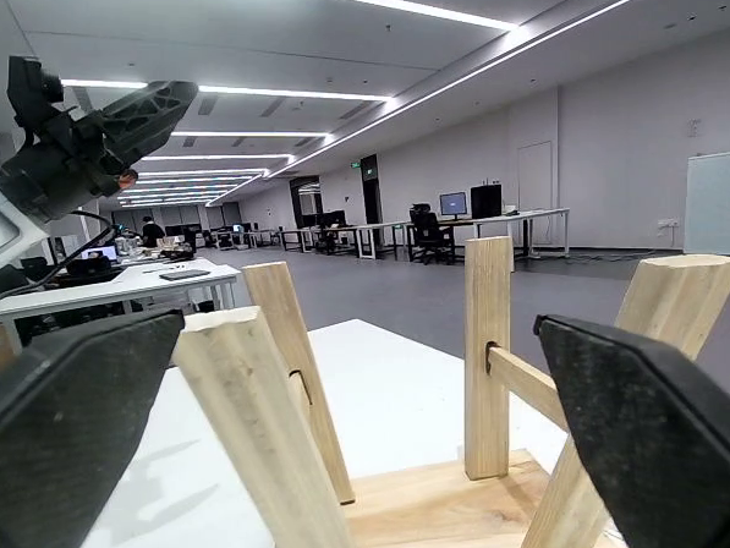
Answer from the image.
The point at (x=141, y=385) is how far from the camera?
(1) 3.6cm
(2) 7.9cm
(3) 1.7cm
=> (2) 7.9cm
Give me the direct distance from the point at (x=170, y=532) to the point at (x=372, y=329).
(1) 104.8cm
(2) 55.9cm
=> (2) 55.9cm
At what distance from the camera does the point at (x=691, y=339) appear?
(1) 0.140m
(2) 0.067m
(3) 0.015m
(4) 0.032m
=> (1) 0.140m
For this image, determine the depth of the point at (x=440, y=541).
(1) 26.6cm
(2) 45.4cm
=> (1) 26.6cm
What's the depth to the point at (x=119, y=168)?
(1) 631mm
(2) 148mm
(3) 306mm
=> (3) 306mm
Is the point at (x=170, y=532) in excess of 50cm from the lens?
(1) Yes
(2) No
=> (2) No
